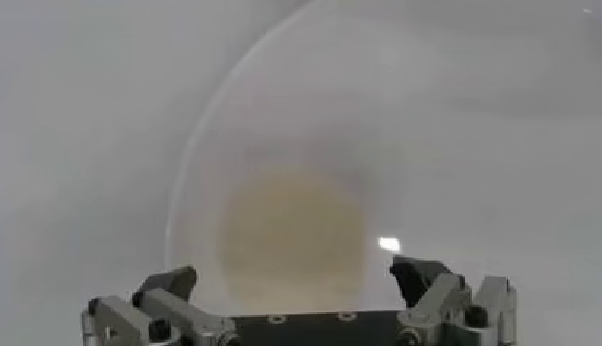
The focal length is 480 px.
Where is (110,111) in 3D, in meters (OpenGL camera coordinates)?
(-0.108, 0.035, -0.266)

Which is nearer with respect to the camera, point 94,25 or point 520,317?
point 94,25

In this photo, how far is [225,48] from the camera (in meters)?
0.270

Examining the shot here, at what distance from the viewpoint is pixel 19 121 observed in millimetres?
262

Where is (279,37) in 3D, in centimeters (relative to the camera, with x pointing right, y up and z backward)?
(-1.2, 7.6, -26.8)

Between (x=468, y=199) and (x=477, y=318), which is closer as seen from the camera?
(x=477, y=318)

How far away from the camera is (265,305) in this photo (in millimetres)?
283

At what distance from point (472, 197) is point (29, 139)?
0.847ft

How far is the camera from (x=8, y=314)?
270mm

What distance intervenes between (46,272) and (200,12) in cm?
17.4

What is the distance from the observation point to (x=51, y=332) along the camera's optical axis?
0.273m

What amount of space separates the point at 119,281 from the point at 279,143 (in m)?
0.123

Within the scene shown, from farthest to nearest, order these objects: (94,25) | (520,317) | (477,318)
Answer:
1. (520,317)
2. (94,25)
3. (477,318)

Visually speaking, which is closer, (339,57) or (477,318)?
(477,318)

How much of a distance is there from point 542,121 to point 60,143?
0.917 feet

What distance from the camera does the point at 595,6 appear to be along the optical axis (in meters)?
0.288

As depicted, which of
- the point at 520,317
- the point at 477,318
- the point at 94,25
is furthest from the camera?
the point at 520,317

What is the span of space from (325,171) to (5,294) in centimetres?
19.9

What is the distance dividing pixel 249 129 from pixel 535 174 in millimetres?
171

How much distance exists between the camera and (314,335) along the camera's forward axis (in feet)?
0.508

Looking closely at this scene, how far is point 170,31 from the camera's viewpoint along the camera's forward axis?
266 millimetres

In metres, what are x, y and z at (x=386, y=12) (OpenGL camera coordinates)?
(0.048, 0.091, -0.273)

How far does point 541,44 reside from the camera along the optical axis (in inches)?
11.25
